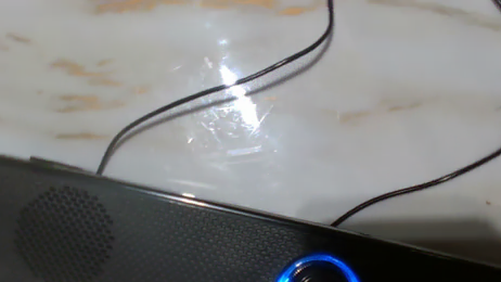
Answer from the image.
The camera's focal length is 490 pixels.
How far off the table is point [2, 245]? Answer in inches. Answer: It's 2.4 inches up.
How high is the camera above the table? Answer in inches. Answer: It's 10.5 inches up.
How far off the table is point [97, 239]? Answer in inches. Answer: It's 2.3 inches up.
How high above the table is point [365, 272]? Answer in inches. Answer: Its height is 2.3 inches.
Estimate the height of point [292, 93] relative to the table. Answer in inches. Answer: It's 0.0 inches up.
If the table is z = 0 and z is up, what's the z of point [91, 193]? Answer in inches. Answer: Its height is 2.3 inches.
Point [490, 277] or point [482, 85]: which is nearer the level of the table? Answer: Point [482, 85] is lower.
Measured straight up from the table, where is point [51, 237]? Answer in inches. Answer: Its height is 2.3 inches.
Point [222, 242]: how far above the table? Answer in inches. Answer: Its height is 2.2 inches.
